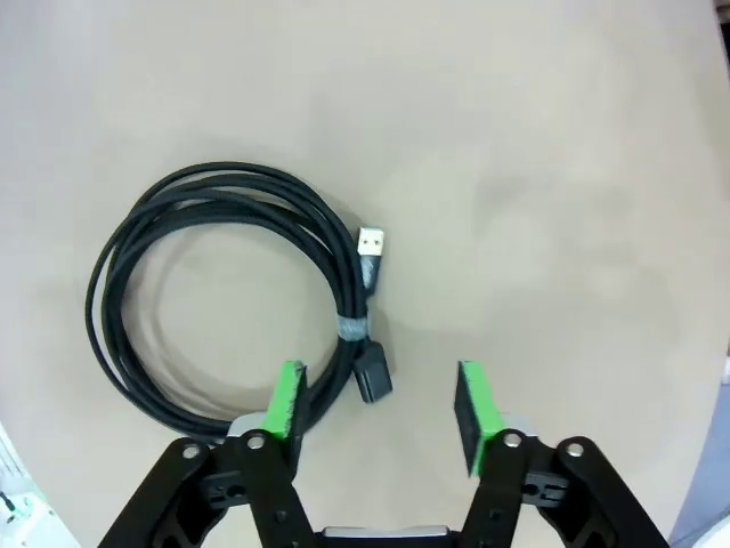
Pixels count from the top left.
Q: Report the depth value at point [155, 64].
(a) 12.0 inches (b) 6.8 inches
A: b
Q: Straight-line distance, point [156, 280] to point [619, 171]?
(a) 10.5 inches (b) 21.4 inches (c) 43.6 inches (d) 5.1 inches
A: a
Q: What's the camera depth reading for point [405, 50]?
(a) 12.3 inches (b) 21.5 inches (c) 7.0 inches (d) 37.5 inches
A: c
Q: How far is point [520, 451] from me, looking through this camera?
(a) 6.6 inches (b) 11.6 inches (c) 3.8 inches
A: c
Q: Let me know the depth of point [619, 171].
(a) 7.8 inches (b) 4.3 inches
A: a
